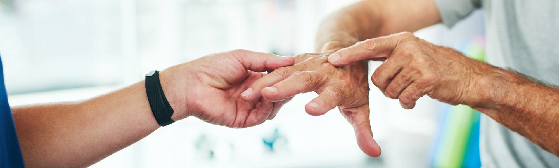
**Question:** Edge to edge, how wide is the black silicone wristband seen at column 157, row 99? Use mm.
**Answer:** 20 mm.

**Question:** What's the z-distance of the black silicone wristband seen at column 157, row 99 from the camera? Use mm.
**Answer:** 454 mm.

